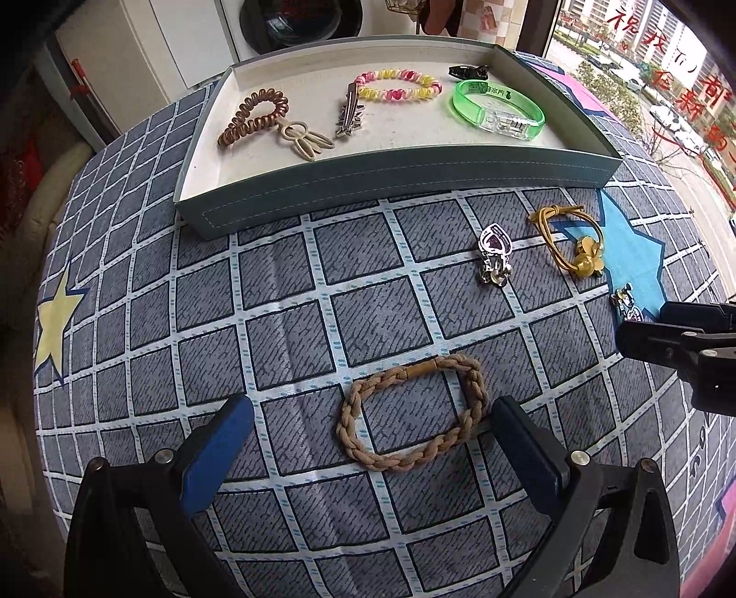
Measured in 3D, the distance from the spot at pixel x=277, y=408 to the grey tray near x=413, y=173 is 129 mm.
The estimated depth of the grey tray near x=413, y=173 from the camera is 129 mm.
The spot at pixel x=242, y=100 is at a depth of 195 mm.
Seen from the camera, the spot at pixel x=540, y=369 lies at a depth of 115 mm.
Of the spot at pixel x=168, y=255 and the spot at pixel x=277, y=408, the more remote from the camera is the spot at pixel x=168, y=255.
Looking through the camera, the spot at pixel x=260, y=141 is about 166 mm away.
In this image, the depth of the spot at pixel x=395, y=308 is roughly 127 mm.
